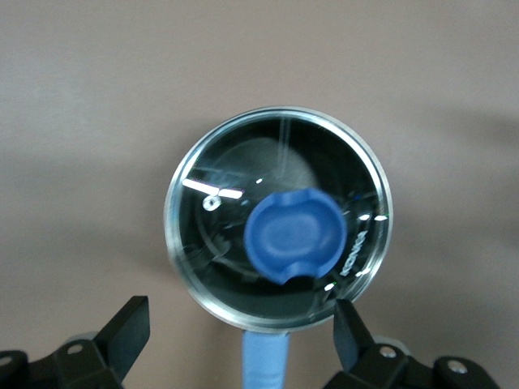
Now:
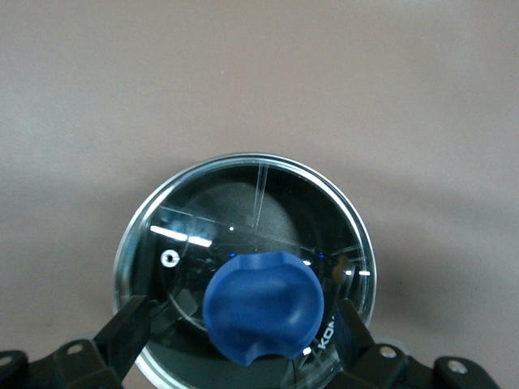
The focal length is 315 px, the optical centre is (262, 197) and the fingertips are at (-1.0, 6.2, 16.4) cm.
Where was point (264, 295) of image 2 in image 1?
[296, 225]
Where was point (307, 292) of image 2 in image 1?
[332, 222]
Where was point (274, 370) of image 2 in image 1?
[303, 300]
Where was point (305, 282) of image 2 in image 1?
[330, 214]
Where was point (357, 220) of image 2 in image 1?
[375, 167]
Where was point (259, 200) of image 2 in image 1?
[283, 151]
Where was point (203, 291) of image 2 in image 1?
[243, 226]
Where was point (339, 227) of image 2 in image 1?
[357, 174]
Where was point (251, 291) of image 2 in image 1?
[285, 222]
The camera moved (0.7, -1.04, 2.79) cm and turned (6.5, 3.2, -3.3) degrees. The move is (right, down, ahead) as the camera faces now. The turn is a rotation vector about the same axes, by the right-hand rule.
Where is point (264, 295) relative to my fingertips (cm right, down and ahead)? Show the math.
Match in image 1: (296, 225)
Lens distortion: small
Without the rotation = (296, 225) rotated by (-6.5, -3.2, 3.3) degrees = (276, 263)
Parallax in y = 263 − 295 = -32 px
Pixels from centre = 263 − 197 = 66 px
Depth = (focal length × move down − pixels from centre × move ahead) ÷ parallax = (315 × (-1.04) − 66 × 2.79) ÷ (-32) = (-327.6 − 184.14) ÷ (-32) = -511.74 ÷ (-32) = 16.0 cm
Right of the camera = (x − centre x) × depth ÷ focal length = (264 − 262) × 16.0 ÷ 315 = 0.1 cm
Down from the camera = (y − centre y) × depth ÷ focal length = (295 − 197) × 16.0 ÷ 315 = 5.0 cm
Offset = (right, down, depth) − fingertips = (0.1, 5.0, 16.0) − (-1.0, 6.2, 16.4) = (1.1, -1.2, -0.4) cm
Between the fingers? maybe
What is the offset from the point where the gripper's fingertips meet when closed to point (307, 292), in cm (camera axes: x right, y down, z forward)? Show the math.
Match in image 1: (332, 222)
Lens distortion: small
Without the rotation = (332, 222) rotated by (-6.5, -3.2, 3.3) degrees = (312, 262)
Parallax in y = 262 − 292 = -30 px
Pixels from centre = 262 − 197 = 65 px
Depth = (focal length × move down − pixels from centre × move ahead) ÷ parallax = (315 × (-1.04) − 65 × 2.79) ÷ (-30) = (-327.6 − 181.35) ÷ (-30) = -508.95 ÷ (-30) = 17.0 cm
Right of the camera = (x − centre x) × depth ÷ focal length = (307 − 262) × 17.0 ÷ 315 = 2.4 cm
Down from the camera = (y − centre y) × depth ÷ focal length = (292 − 197) × 17.0 ÷ 315 = 5.1 cm
Offset = (right, down, depth) − fingertips = (2.4, 5.1, 17.0) − (-1.0, 6.2, 16.4) = (3.4, -1.1, 0.6) cm
Between the fingers? maybe
